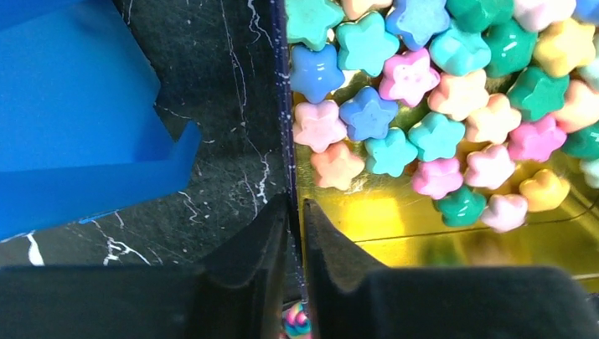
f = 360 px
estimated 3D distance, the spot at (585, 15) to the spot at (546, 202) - 9.3 cm
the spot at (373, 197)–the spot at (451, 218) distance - 4.1 cm
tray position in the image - (453, 243)
